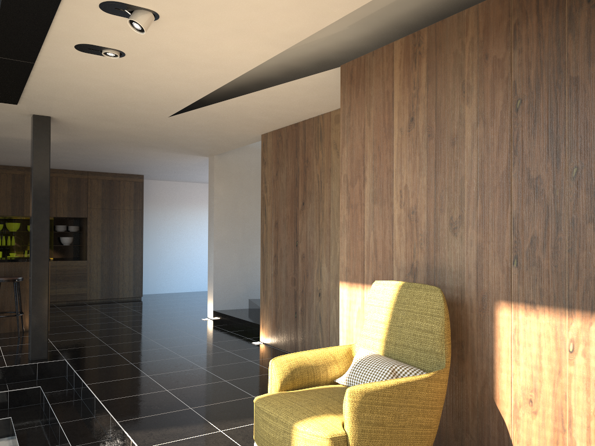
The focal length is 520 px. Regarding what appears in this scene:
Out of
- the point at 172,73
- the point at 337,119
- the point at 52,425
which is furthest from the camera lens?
the point at 337,119

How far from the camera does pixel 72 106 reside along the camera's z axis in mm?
5296

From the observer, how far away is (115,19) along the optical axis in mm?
3162

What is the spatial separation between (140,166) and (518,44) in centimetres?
821

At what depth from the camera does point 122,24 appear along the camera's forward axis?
127 inches

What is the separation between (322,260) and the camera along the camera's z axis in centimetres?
553

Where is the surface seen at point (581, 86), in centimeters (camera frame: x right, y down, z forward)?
(134, -68, 243)

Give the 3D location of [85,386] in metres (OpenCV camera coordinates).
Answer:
(-1.95, 1.44, 4.74)

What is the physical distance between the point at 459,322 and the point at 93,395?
10.4 ft

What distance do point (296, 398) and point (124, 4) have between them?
240 cm

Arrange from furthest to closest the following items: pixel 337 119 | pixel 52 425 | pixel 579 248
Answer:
pixel 337 119 > pixel 52 425 > pixel 579 248

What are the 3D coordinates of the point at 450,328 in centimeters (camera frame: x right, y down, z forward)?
(91, 58, 306)

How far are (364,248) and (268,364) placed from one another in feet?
7.63

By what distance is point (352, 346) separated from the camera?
330 centimetres

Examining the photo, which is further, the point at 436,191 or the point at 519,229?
the point at 436,191

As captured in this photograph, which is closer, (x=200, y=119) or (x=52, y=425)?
(x=52, y=425)

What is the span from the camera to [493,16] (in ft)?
9.31

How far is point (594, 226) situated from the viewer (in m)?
2.37

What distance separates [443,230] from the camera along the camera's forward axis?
3.11 metres

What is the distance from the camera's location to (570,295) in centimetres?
246

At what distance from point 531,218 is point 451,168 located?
60 cm

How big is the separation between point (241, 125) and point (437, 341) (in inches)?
162

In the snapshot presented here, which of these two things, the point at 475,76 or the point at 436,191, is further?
the point at 436,191
